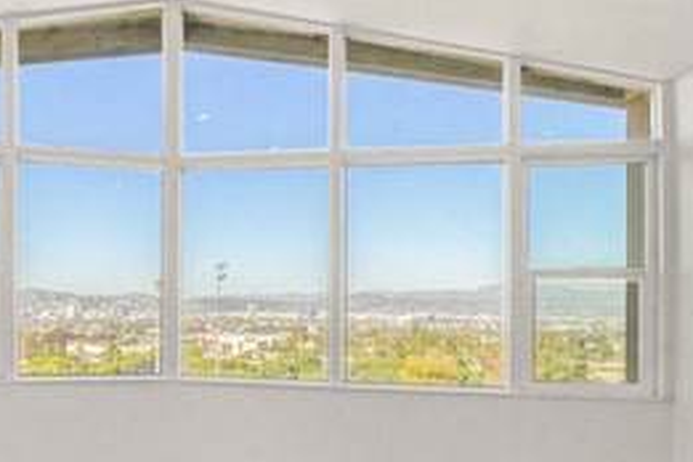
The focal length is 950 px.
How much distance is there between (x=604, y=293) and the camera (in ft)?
15.5

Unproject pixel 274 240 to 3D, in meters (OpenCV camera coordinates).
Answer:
(-0.39, 0.06, 5.09)

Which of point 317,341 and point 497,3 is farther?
point 317,341

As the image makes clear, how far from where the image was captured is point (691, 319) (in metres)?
4.44

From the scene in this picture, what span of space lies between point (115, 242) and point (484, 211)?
6.39ft

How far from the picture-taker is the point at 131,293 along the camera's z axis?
5055mm

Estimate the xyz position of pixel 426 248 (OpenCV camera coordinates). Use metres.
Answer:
(0.39, 0.10, 4.92)

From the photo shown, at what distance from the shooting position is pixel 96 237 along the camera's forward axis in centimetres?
503

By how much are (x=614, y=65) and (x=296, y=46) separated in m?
1.59

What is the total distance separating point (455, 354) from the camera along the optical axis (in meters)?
4.80

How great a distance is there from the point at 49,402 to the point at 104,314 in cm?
56

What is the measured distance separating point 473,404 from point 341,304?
33.7 inches

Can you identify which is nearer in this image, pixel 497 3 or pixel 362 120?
pixel 497 3

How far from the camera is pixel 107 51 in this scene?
16.7 feet

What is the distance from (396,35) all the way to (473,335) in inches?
61.5

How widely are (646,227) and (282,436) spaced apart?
2.05m

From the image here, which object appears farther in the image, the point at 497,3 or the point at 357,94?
the point at 357,94

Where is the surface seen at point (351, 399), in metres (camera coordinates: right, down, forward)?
(0.02, 0.86, 4.78)

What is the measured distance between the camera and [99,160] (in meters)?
5.04

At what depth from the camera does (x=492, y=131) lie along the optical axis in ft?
16.1

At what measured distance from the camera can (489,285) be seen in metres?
4.82
